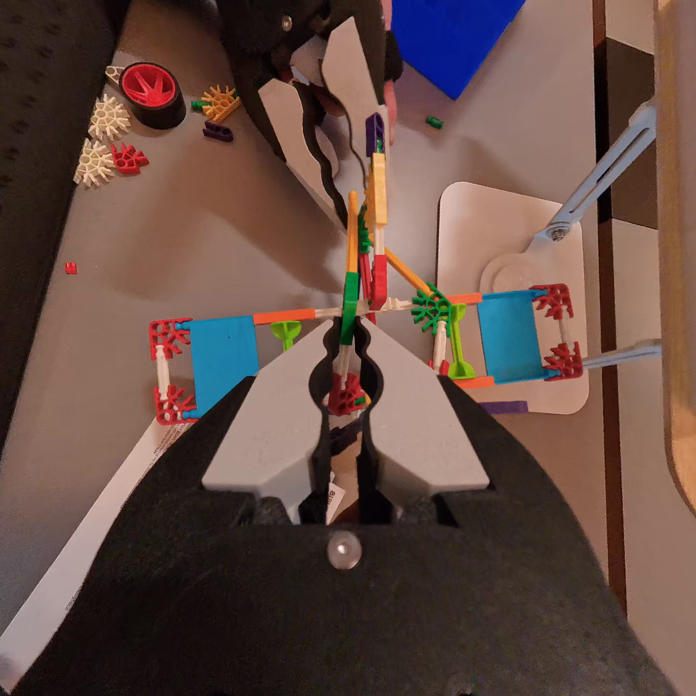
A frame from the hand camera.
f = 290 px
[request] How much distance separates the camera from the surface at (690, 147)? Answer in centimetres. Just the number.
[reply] 12.8
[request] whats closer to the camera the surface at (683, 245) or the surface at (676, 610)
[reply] surface at (683, 245)
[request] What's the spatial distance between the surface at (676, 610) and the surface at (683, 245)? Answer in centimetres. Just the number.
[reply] 37.9
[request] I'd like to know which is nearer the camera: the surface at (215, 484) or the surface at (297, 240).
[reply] surface at (215, 484)
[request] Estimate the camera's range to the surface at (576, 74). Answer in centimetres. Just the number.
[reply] 35.7
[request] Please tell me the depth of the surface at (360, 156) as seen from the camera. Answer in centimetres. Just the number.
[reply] 18.3
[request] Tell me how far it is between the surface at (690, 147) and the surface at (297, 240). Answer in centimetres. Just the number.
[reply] 23.6
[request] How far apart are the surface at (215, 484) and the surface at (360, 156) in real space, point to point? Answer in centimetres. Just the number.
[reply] 19.5
